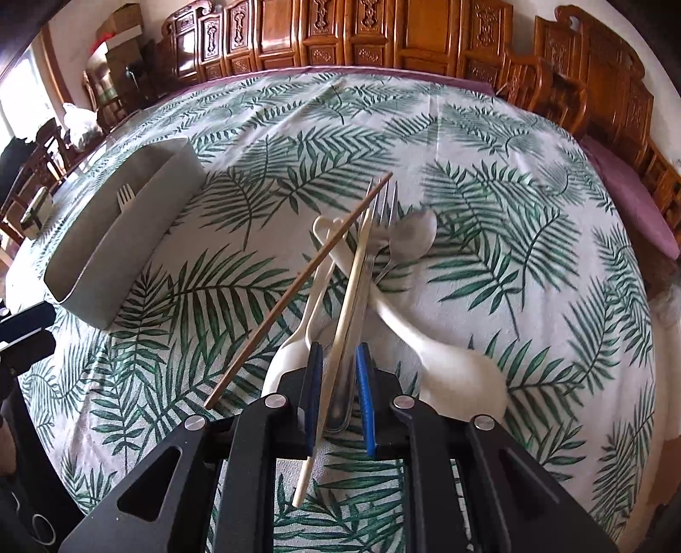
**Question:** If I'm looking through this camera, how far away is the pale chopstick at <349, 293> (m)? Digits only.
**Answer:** 0.152

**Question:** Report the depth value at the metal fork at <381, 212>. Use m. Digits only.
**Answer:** 0.197

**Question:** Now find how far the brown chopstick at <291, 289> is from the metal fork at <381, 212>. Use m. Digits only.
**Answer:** 0.095

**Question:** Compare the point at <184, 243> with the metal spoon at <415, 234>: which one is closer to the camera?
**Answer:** metal spoon at <415, 234>

